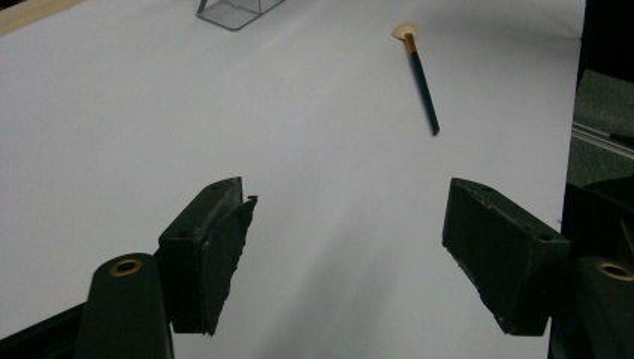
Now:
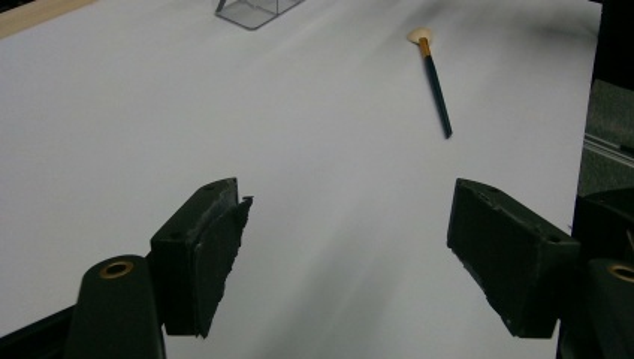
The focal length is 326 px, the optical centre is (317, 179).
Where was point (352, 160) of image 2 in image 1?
[338, 161]
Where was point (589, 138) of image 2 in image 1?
[580, 127]
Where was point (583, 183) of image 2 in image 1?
[575, 172]
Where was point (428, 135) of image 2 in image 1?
[415, 133]
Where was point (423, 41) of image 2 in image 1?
[409, 36]
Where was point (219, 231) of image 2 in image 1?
on the gripper
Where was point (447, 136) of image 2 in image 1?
[435, 133]
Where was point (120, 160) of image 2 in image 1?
[100, 170]
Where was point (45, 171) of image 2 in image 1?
[21, 184]
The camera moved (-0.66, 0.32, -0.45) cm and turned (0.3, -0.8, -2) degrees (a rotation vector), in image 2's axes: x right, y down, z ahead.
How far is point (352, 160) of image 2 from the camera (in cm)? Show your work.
In image 1: (338, 161)
Lens distortion: small
Corrected for the turn = (338, 161) rotated by (-0.3, 0.8, 2) degrees = (343, 164)
Parallax in x = 343 − 352 = -9 px, too small to triangulate
Depth ≈ 24.6 cm
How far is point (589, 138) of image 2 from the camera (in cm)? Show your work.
In image 1: (580, 127)
Lens distortion: small
Corrected for the turn = (580, 127) rotated by (-0.3, 0.8, 2) degrees = (589, 138)
Parallax in x = 589 − 589 = 0 px, too small to triangulate
Depth ≈ 127.0 cm
